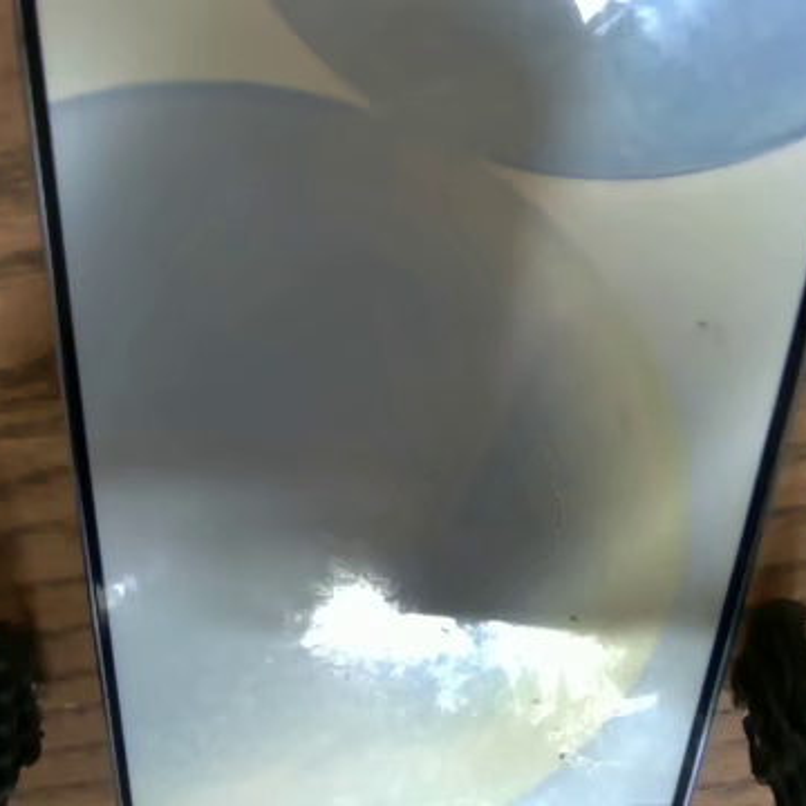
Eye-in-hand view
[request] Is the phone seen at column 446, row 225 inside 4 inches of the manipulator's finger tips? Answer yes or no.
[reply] yes
